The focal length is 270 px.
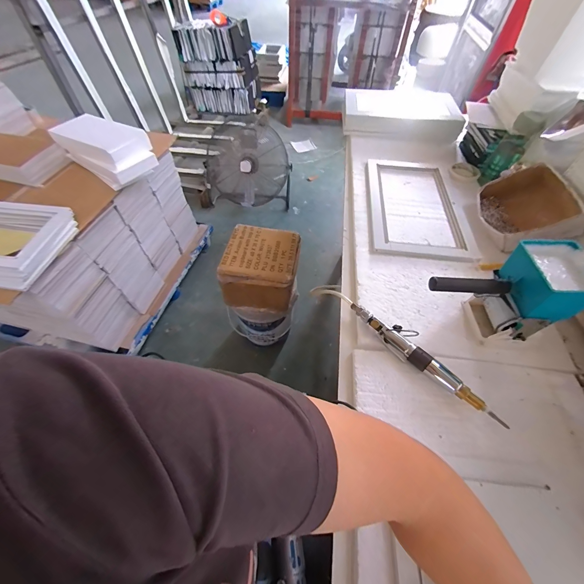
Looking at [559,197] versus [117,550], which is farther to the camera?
[559,197]

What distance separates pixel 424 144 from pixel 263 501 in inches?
51.26

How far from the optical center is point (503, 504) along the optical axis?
0.38 m

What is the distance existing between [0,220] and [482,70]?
2.91m

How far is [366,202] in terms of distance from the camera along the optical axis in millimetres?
814

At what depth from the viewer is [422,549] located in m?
0.22

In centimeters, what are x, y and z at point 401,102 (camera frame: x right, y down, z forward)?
(47.0, -81.1, 116.8)

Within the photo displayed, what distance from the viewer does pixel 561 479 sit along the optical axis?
1.351ft

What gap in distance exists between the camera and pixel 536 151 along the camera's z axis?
0.77 metres

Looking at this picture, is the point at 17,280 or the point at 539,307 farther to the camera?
the point at 17,280

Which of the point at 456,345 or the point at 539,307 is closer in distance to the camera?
the point at 539,307

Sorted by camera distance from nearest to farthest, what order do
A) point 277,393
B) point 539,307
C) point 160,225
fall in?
point 277,393
point 539,307
point 160,225

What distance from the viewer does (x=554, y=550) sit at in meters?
0.35

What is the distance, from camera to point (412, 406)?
18.70 inches

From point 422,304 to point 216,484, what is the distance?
0.57 meters

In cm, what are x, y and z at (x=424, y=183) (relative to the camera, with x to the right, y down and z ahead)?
(43.0, -35.3, 88.8)

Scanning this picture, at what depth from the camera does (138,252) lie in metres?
1.28

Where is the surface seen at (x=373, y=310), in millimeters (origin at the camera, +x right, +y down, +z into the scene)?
(175, 39, 586)

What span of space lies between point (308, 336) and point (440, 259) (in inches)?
34.98

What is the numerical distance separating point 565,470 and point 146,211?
1.51 metres

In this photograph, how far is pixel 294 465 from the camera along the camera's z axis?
16.2 cm

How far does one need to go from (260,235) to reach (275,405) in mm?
971

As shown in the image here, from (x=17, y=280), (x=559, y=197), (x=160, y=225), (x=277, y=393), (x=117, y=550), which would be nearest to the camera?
(x=117, y=550)
